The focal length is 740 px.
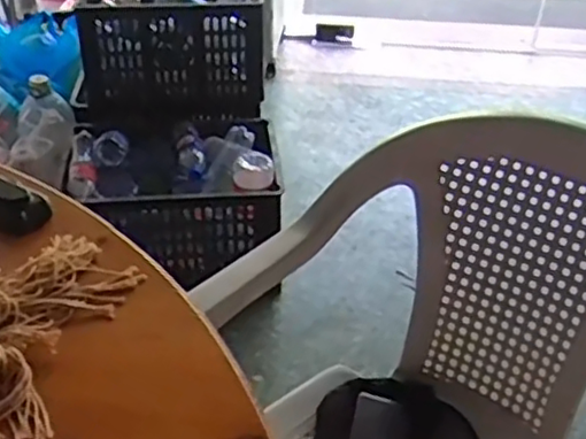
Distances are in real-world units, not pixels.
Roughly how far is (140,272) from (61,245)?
79 mm

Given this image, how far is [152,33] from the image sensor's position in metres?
1.728

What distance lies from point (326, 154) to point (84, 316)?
1691mm

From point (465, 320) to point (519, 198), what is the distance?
0.180 meters

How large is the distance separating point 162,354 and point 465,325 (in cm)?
52.6

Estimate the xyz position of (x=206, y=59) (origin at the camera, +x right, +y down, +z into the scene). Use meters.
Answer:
(-0.208, -0.385, 1.781)

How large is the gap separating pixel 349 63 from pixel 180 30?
43.16 inches

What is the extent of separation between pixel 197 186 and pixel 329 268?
427 millimetres

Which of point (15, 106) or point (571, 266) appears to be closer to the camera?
point (571, 266)

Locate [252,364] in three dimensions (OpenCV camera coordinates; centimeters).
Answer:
(-8.7, 31.0, 157.2)

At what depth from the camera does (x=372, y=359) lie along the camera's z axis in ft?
5.335

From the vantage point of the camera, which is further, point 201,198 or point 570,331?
point 201,198

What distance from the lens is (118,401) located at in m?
0.515

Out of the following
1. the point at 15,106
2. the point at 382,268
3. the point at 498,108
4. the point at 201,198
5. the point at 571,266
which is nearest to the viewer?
the point at 571,266

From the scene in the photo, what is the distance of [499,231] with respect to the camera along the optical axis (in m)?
0.911

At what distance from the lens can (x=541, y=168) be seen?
2.801ft

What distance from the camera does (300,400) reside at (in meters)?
0.993

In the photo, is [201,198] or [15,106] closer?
[201,198]

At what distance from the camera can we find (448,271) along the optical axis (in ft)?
3.127

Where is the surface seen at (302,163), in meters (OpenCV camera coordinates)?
(0.028, -0.162, 2.154)

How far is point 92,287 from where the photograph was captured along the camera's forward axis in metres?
0.607

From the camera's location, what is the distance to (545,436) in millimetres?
913

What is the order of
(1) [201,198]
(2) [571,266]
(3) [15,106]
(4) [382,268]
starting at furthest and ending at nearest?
(3) [15,106] → (4) [382,268] → (1) [201,198] → (2) [571,266]
